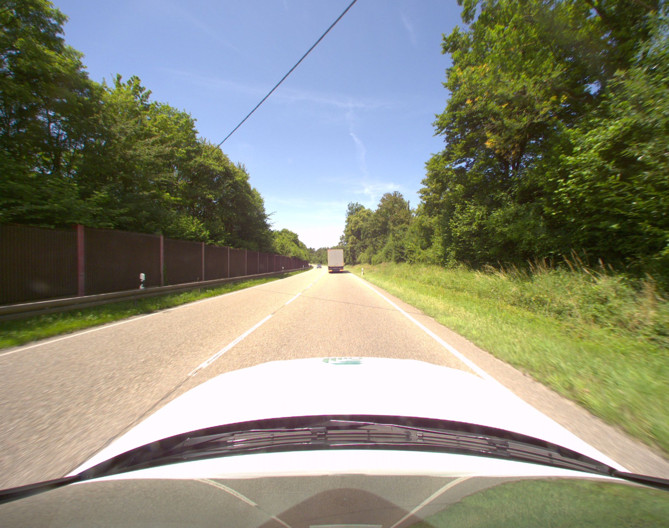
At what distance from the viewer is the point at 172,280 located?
13706 millimetres

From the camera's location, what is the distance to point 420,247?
24.7 meters

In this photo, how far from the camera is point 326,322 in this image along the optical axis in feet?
21.7

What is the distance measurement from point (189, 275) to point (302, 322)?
39.1 feet

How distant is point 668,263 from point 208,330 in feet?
34.7

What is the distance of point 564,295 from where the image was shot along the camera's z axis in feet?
23.4

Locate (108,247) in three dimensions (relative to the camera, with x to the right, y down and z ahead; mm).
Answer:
(-9053, -585, 9828)

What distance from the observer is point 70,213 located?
9084 millimetres

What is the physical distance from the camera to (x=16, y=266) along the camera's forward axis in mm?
7030

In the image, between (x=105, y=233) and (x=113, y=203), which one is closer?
(x=105, y=233)

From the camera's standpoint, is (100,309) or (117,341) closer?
(117,341)

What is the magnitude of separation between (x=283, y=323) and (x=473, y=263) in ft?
43.7

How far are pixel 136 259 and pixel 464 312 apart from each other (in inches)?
524

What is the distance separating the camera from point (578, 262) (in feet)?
26.2

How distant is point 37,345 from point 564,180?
14285 millimetres

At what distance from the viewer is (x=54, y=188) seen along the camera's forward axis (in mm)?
9721

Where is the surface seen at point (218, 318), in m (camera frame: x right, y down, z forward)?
(-3.60, 1.65, 7.46)

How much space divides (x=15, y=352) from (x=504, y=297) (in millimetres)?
12562

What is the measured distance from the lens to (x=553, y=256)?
10027 mm

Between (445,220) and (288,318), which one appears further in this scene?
(445,220)

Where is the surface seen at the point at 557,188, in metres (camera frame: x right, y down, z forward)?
(6.85, -2.31, 7.86)

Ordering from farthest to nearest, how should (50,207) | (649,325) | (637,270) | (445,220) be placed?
(445,220) → (50,207) → (637,270) → (649,325)

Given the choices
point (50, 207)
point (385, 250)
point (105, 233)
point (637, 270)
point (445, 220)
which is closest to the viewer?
point (637, 270)
